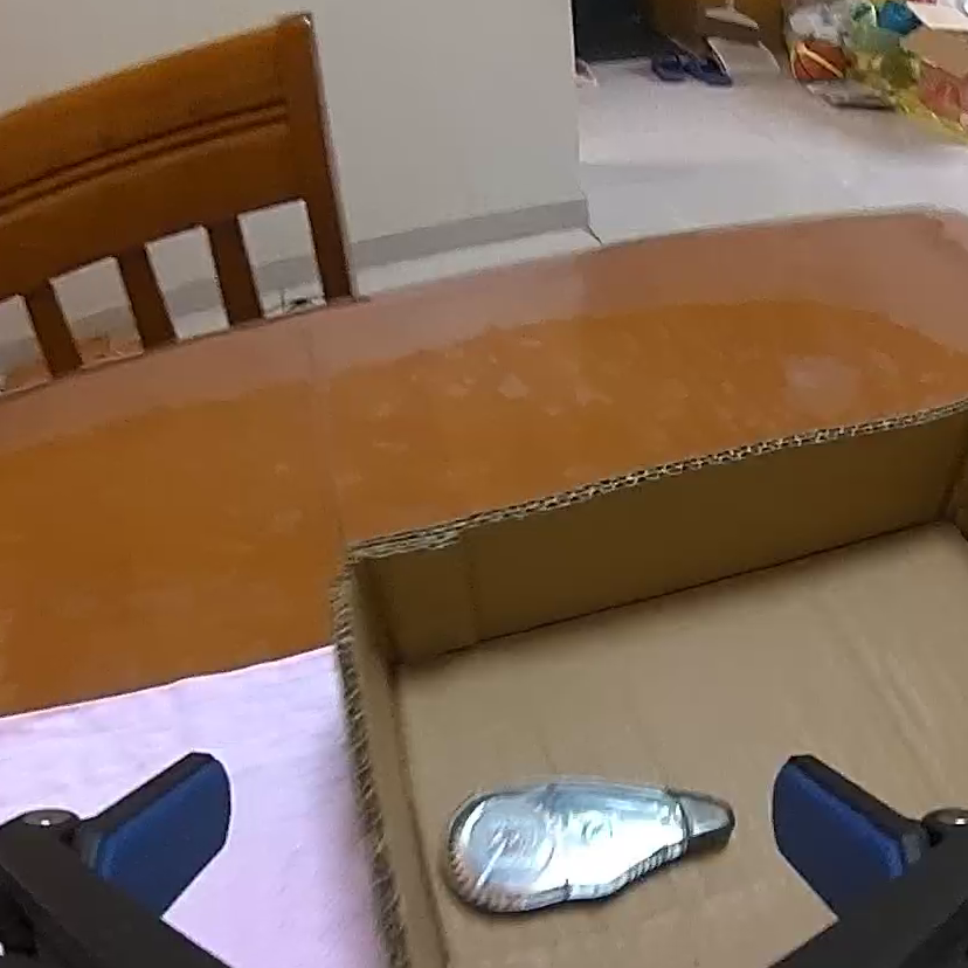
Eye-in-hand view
[INFO] the silver tape dispenser z-depth: 248 mm
[INFO] the silver tape dispenser measured length: 88 mm
